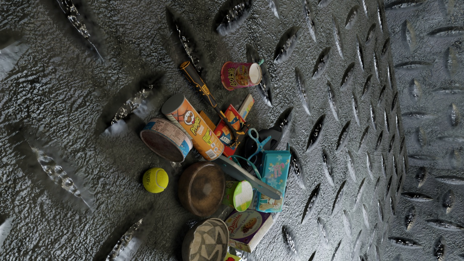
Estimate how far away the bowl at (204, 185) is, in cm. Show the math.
Opposite edges: (201, 161), (201, 217)
Physical size ≈ 16.6 cm
Size in pixels = 217 - 161 = 56 px
Focal length ≈ 330 px
Distance = focal length · physical size / size in pixels = 330 · 16.6 / 56 = 97.8 cm
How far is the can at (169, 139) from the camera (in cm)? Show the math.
Opposite edges: (145, 125), (187, 154)
Physical size ≈ 12.9 cm
Size in pixels = √((187 - 145)² + (154 - 125)²) = 51 px
Distance = focal length · physical size / size in pixels = 330 · 12.9 / 51 = 83.5 cm
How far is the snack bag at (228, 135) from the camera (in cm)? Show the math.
Opposite edges: (243, 118), (222, 154)
Physical size ≈ 13.7 cm
Size in pixels = √((243 - 222)² + (154 - 118)²) = 42 px
Distance = focal length · physical size / size in pixels = 330 · 13.7 / 42 = 107.6 cm
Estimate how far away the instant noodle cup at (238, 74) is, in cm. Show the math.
Opposite edges: (220, 76), (261, 76)
Physical size ≈ 13.5 cm
Size in pixels = 261 - 220 = 41 px
Distance = focal length · physical size / size in pixels = 330 · 13.5 / 41 = 108.7 cm
